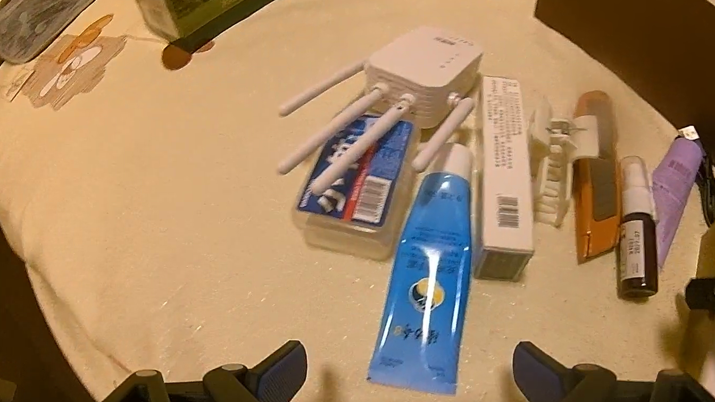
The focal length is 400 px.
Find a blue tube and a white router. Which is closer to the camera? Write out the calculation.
Blue tube: at (418, 343), depth ≈ 20.4 cm
White router: at (424, 74), depth ≈ 23.3 cm
Depths: 20.4 < 23.3
Closer: blue tube
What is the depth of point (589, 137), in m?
0.215
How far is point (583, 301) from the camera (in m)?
0.218
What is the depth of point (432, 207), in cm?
22.1
